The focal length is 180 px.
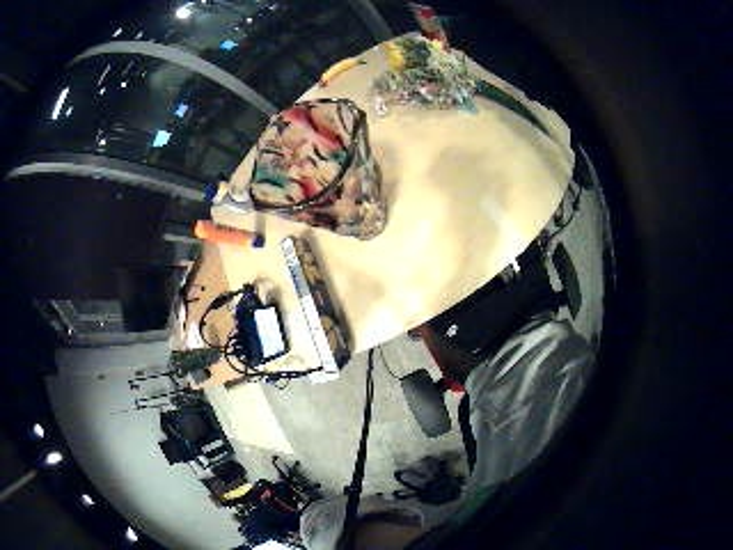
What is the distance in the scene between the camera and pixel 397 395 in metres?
1.011

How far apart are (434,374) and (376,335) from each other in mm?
1018

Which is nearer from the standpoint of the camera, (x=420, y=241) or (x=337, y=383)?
(x=420, y=241)

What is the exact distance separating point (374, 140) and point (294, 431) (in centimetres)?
216.1

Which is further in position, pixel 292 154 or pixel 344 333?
pixel 344 333

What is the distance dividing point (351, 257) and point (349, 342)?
0.566 ft

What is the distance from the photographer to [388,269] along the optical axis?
320 mm

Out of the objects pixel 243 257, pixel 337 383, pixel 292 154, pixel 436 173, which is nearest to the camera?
pixel 292 154

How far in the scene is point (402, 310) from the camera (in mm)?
304

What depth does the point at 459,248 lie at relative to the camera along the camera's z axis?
0.846 ft

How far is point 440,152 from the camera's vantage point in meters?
0.268

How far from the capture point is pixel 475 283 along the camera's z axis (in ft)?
0.792

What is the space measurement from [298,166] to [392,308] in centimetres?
28.0

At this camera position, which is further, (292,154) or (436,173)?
(436,173)

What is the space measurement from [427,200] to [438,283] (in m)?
0.159

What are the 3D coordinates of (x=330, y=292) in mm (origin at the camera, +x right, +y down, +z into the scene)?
(36, 25, 374)

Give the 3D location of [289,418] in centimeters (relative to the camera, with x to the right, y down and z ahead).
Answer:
(-23.5, 135.0, 145.2)

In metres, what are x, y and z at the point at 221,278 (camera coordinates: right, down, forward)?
(-0.433, -0.008, 0.777)

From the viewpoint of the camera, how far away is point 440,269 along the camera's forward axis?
27.4 centimetres

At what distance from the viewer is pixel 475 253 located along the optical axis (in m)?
0.242

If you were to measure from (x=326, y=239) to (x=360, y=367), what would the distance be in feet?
3.668

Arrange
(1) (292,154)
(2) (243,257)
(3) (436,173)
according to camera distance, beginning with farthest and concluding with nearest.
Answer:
(2) (243,257) → (3) (436,173) → (1) (292,154)

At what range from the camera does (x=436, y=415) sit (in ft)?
1.119
